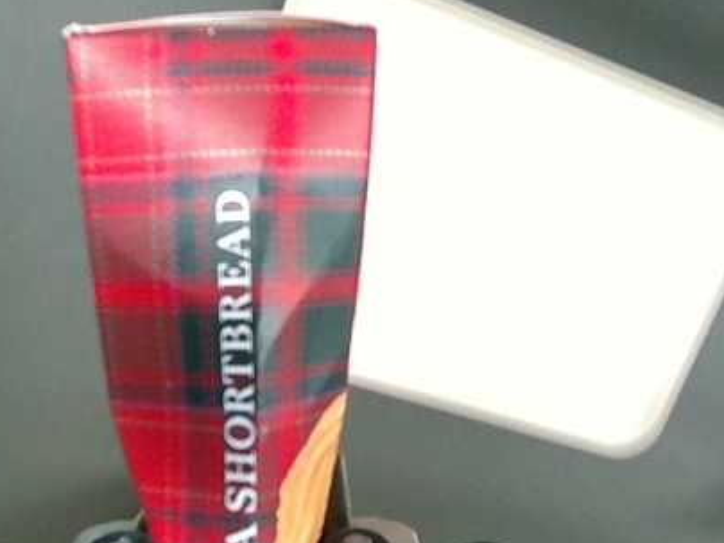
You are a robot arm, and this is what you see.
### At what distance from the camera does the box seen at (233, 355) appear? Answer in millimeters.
roughly 88 mm

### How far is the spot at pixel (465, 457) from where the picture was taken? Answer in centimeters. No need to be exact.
roughly 54 cm

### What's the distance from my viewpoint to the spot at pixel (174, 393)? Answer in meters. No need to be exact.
roughly 0.09 m

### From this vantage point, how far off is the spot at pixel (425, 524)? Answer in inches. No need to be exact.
roughly 21 in

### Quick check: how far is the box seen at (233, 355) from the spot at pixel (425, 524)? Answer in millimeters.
roughly 495 mm

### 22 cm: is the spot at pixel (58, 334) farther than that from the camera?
yes

